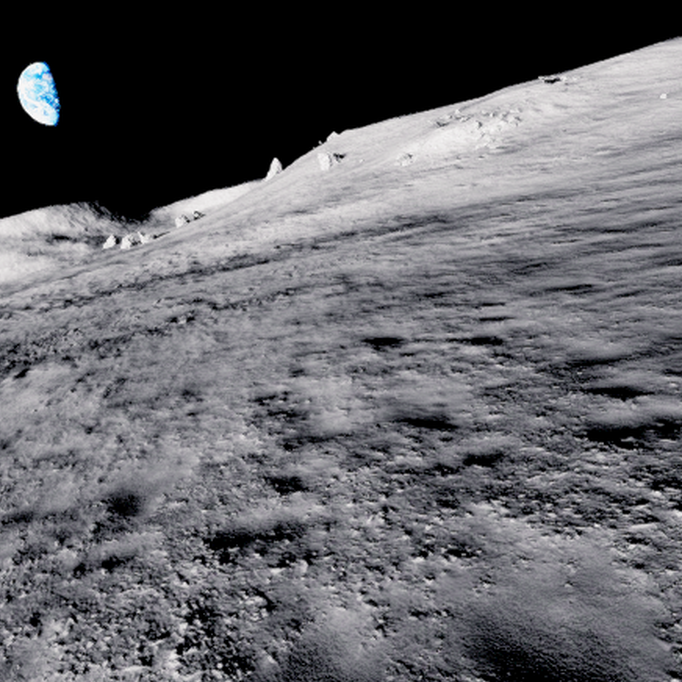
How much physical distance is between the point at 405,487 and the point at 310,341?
6994 mm

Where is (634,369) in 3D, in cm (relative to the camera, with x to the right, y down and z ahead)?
(379, 39, 631)

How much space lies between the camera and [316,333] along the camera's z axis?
12330mm

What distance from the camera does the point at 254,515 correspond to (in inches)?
213

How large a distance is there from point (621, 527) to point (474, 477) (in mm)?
1492

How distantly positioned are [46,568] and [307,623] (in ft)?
11.9

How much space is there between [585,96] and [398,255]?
4237cm

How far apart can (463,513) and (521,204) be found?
76.6 feet

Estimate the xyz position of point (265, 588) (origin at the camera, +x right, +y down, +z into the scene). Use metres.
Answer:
(-0.66, 2.17, 4.18)

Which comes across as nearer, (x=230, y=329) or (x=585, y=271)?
(x=585, y=271)

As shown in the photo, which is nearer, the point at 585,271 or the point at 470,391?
the point at 470,391

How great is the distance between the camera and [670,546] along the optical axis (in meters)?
3.39

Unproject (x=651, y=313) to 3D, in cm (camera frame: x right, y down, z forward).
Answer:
(504, -42, 800)

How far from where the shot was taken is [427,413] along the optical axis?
6.74 meters

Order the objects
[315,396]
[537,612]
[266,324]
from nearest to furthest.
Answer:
[537,612] → [315,396] → [266,324]

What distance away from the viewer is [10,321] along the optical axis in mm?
35432

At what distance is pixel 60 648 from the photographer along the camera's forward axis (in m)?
4.19

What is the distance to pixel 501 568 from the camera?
364cm

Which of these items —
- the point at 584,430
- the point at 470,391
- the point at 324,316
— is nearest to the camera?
the point at 584,430

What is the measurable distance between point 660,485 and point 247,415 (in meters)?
6.18

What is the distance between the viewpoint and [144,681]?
3.57m

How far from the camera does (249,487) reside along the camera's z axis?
609 centimetres
